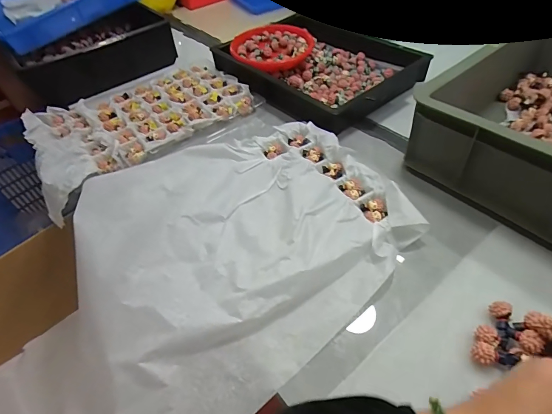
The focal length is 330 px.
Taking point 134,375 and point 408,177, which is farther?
point 408,177

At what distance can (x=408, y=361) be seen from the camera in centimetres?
33.9

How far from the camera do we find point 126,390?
0.320 metres

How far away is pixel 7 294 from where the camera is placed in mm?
555

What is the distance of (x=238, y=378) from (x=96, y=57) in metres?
0.720

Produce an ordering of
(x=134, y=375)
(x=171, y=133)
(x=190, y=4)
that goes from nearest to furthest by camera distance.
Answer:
1. (x=134, y=375)
2. (x=171, y=133)
3. (x=190, y=4)

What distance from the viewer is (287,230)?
42.4cm

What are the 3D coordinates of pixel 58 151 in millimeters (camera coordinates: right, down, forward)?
(-382, -97, 584)

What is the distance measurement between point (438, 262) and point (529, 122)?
1.128ft

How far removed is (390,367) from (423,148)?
1.023 ft

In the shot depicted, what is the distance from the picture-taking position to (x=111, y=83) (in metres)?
0.786

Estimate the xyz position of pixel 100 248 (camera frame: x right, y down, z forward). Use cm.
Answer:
(-22.2, 5.3, 42.2)

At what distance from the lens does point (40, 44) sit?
807 mm

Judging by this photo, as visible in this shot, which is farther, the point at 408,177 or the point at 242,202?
the point at 408,177

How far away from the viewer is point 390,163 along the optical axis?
0.546 m

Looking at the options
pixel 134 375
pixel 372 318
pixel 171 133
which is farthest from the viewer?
pixel 171 133

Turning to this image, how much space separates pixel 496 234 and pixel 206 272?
1.220ft

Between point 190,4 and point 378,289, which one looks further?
point 190,4

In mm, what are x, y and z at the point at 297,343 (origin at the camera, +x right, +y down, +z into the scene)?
(23, 147, 361)

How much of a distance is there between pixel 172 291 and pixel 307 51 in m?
0.584

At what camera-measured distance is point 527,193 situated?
41.8cm

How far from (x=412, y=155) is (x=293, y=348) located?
1.115 ft

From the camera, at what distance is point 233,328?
35.4 centimetres
